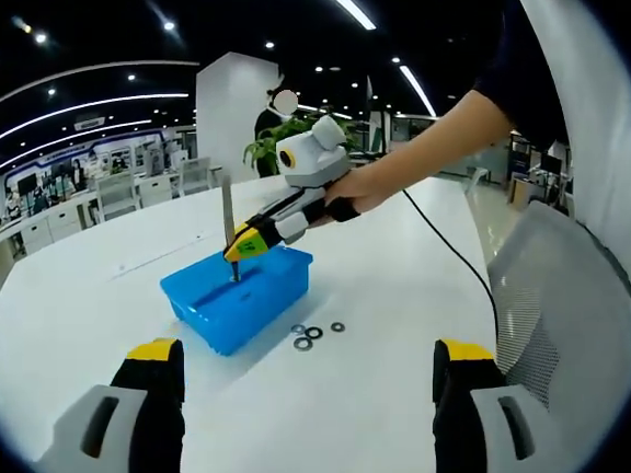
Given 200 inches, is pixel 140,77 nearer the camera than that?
Yes.

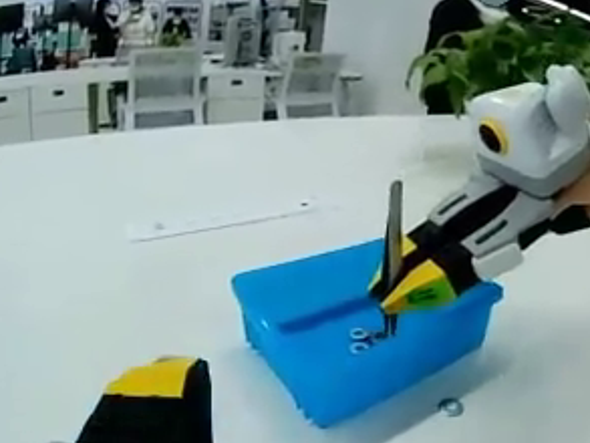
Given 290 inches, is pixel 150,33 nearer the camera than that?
Yes.

